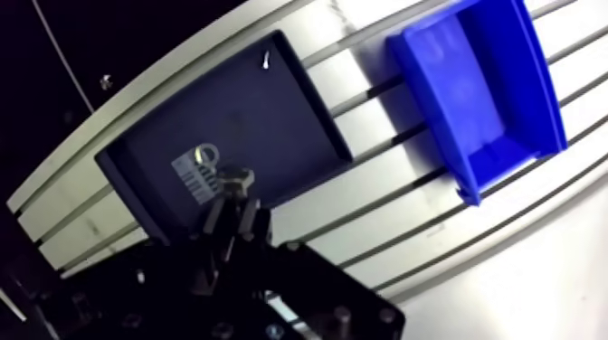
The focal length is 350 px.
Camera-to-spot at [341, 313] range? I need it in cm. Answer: 9.5 centimeters.
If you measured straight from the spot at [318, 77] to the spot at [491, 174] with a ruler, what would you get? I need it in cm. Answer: 18.2 centimeters.
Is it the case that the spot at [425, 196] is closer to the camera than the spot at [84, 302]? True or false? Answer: False.
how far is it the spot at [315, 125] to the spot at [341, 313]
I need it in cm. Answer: 22.2 centimeters.
